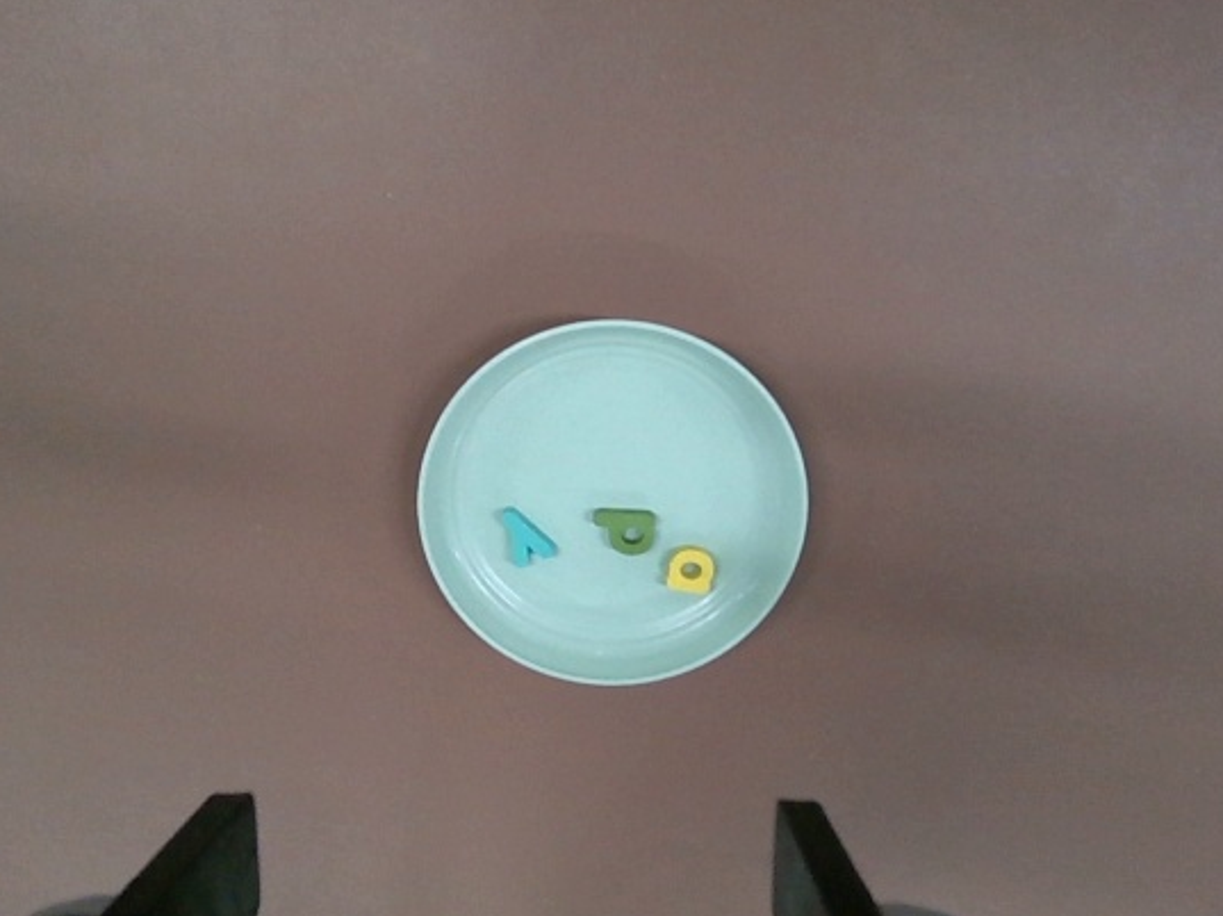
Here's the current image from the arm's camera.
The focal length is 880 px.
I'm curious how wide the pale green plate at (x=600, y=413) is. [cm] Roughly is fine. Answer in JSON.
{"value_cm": 20}
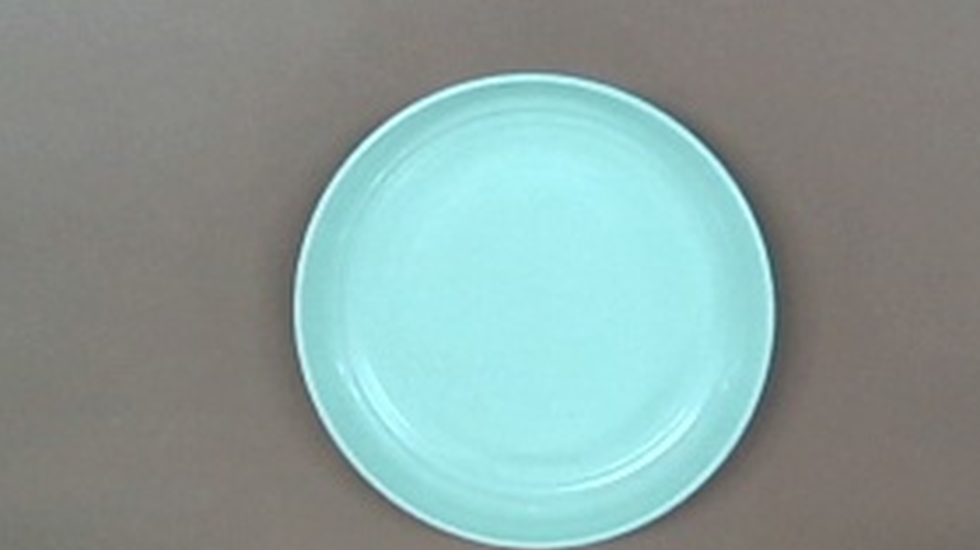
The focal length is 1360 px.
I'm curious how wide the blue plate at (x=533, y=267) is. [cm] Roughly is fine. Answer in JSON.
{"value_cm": 20}
